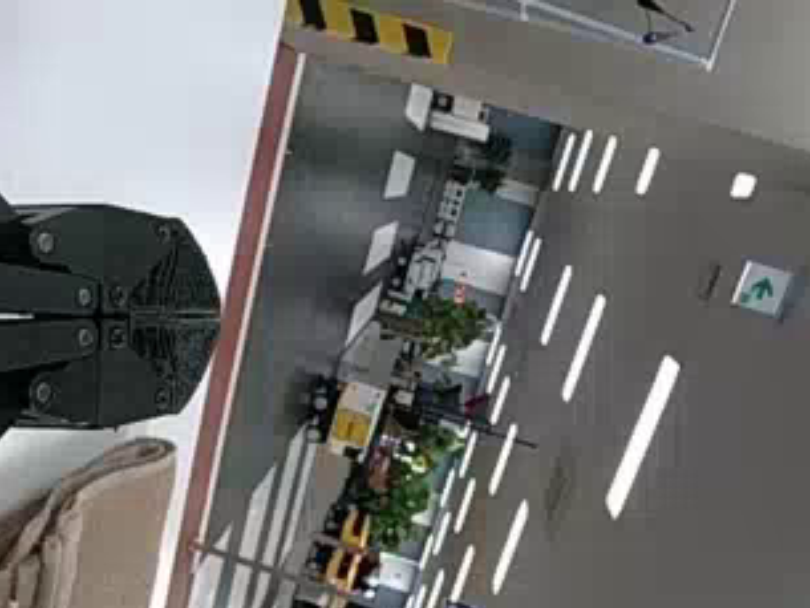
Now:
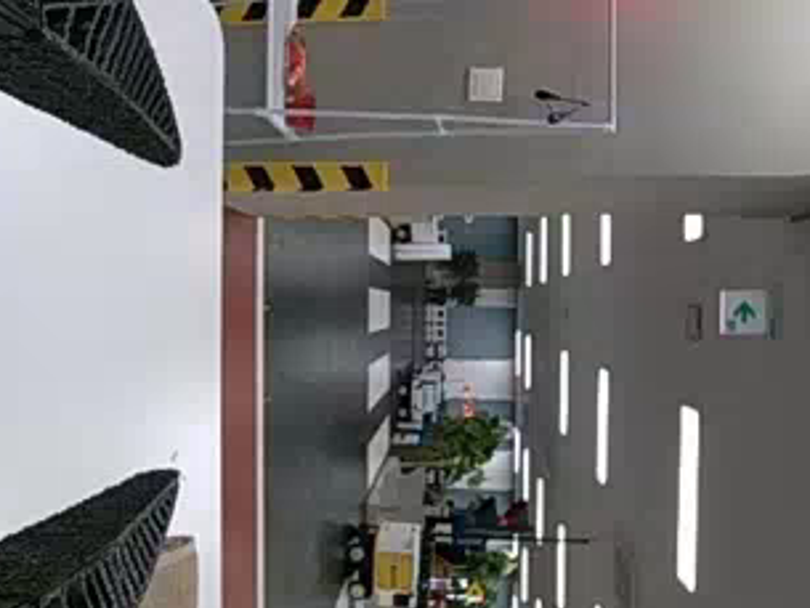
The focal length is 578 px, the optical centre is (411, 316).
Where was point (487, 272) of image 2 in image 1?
[517, 163]
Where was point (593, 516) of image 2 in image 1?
[546, 426]
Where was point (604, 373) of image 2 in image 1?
[601, 299]
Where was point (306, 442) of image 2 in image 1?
[298, 291]
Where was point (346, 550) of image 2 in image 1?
[311, 398]
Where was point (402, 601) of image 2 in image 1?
[351, 453]
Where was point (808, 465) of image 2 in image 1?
[764, 448]
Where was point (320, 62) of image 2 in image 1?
out of view
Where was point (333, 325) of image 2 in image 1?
[351, 179]
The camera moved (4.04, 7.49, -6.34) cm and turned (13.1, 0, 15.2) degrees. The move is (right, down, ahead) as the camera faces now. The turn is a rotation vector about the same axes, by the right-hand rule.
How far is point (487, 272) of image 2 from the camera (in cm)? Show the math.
In image 1: (517, 163)
Lens distortion: small
Without the rotation = (517, 163) rotated by (-13.1, 0, -15.2) degrees = (488, 276)
Disparity in y = 276 - 272 = 4 px, too small to triangulate
Depth ≈ 1067.3 cm
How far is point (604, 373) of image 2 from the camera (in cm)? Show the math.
In image 1: (601, 299)
Lens distortion: small
Without the rotation = (601, 299) rotated by (-13.1, 0, -15.2) degrees = (609, 381)
Disparity in y = 381 - 373 = 8 px, too small to triangulate
Depth ≈ 646.0 cm
